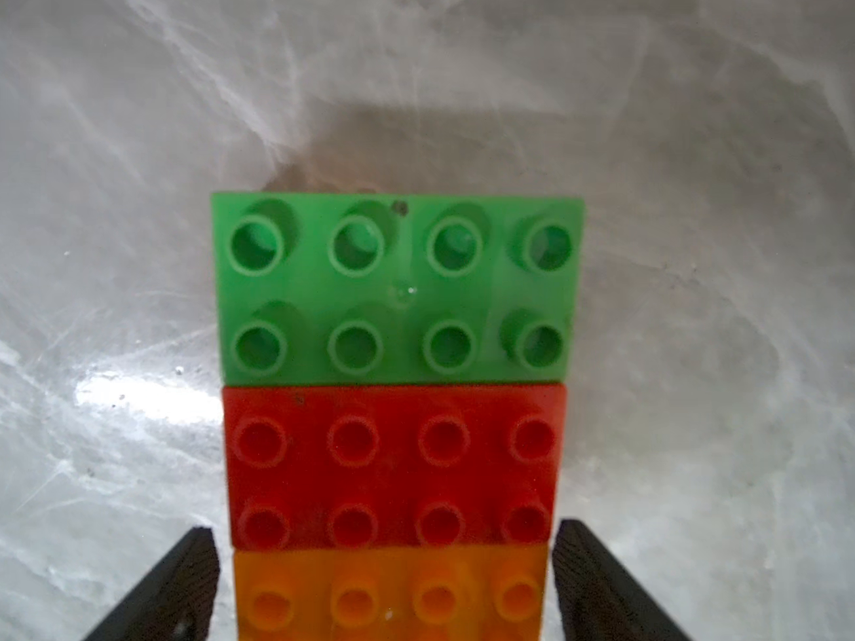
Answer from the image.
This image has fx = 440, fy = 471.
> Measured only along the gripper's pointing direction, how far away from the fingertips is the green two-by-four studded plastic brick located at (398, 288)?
6 millimeters
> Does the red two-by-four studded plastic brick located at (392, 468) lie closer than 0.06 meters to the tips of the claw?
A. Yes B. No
A
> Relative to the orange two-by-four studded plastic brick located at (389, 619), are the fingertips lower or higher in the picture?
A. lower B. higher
B
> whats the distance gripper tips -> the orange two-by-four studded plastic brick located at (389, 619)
11 millimeters
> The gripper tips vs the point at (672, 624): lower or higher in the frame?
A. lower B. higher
B
